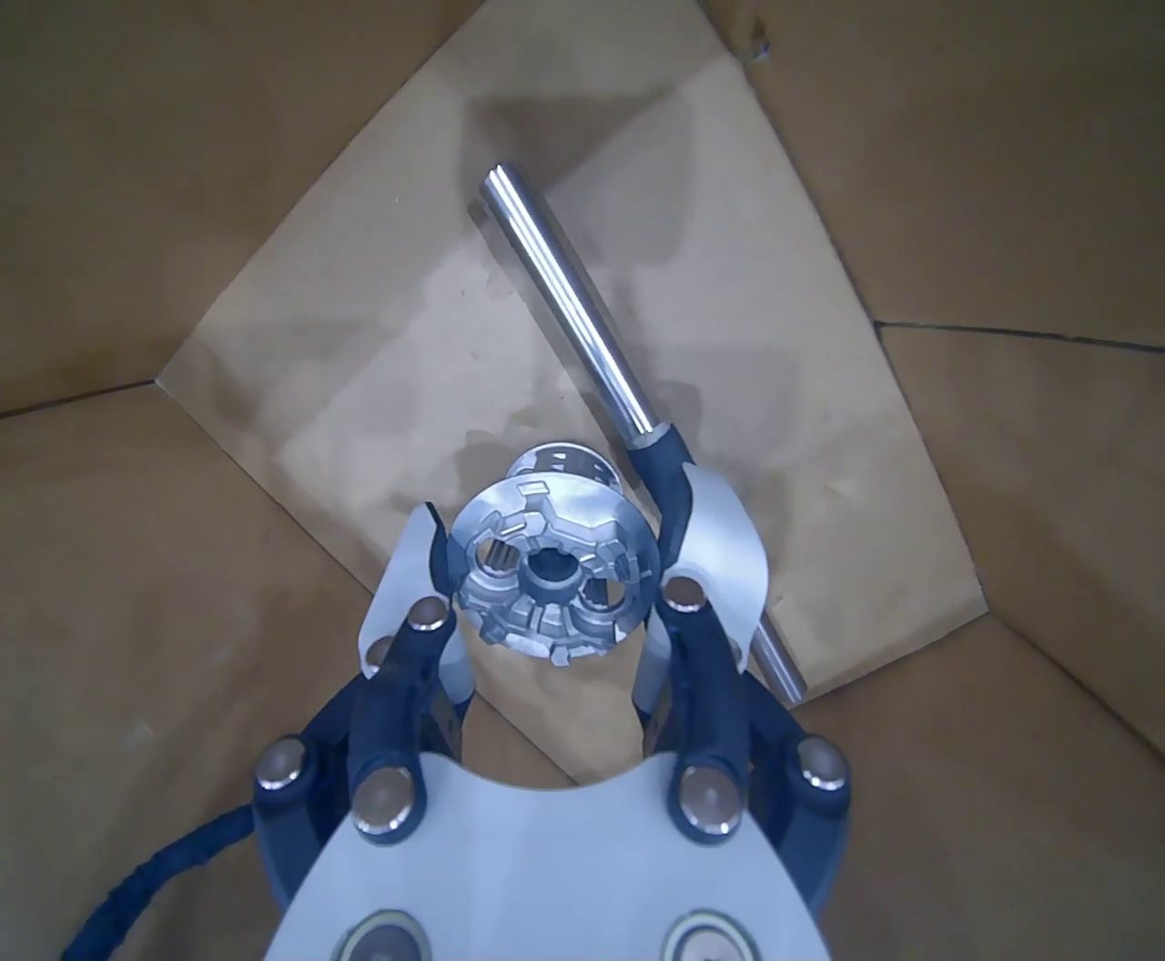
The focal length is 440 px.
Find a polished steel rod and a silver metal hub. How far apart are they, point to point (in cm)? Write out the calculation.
Polished steel rod: pixel (564, 300), depth ≈ 13.1 cm
Silver metal hub: pixel (555, 565), depth ≈ 12.3 cm
Offset across the image ≈ 7.8 cm
Depth offset = 13.1 - 12.3 = 0.8 cm
Straight-line distance = √(offset across the image² + depth offset²) = √(7.8² + 0.8²) = 7.8 cm
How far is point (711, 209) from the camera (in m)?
0.13
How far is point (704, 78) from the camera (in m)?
0.12
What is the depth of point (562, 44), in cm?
11.3
